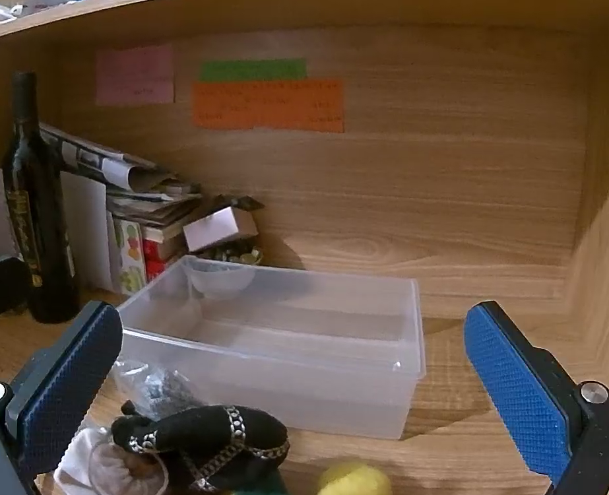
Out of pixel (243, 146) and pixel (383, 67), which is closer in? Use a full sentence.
Of pixel (243, 146) and pixel (383, 67), nearest the camera position is pixel (383, 67).
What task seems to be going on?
Sorting items into a bin
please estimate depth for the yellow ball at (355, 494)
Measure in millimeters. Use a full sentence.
The yellow ball at (355, 494) lies at roughly 215 mm from the camera.
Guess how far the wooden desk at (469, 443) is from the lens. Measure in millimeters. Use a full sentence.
From the viewpoint of this photo, the wooden desk at (469, 443) is 288 mm away.
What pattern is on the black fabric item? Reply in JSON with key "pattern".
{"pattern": "chains"}
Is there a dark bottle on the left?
Yes, a dark bottle stands on the left.
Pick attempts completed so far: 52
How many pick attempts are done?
52 pick attempts
